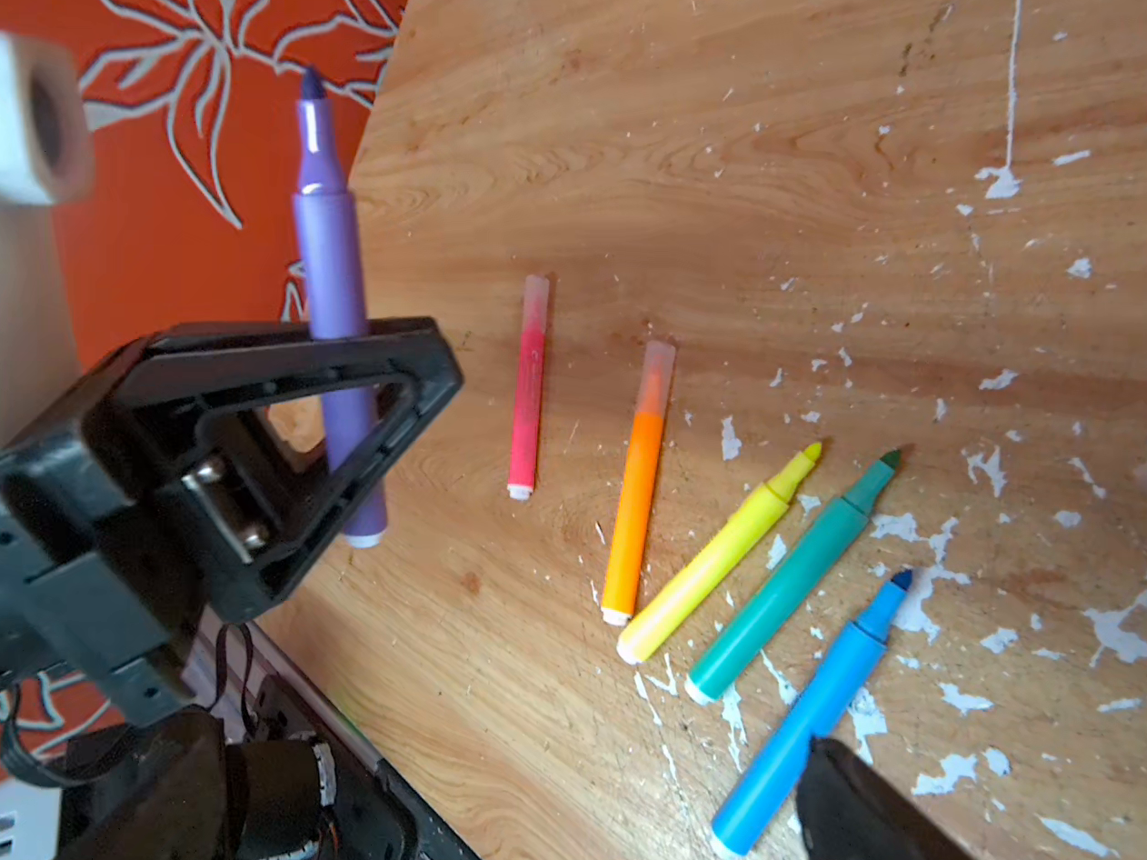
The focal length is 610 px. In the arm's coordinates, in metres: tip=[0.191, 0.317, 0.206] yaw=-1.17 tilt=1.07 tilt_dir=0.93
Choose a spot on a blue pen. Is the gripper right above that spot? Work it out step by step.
Blue pen: pixel (806, 715)
Going straight down, the gripper lands at: (867, 740)
Offset right in the image ~ -0.015 m
Offset up in the image ~ 0.008 m
Image right, in the arm's axes = (cos(yaw), sin(yaw)) = (cos(-1.17), sin(-1.17)) = (0.390, -0.921)
Image up, in the arm's axes = (-sin(yaw), cos(yaw)) = (0.921, 0.390)
Move = offset right * image right + offset up * image up = -0.015 * (0.390, -0.921) + 0.008 * (0.921, 0.390) = (0.002, 0.017) m
Goal = tip + move = (0.191, 0.317) + (0.002, 0.017) = (0.193, 0.334) m
Length of the move = sqrt(0.002**2 + 0.017**2) = 0.017 m
Lined up (within 0.02 m)? 0.017 < 0.02, so yes
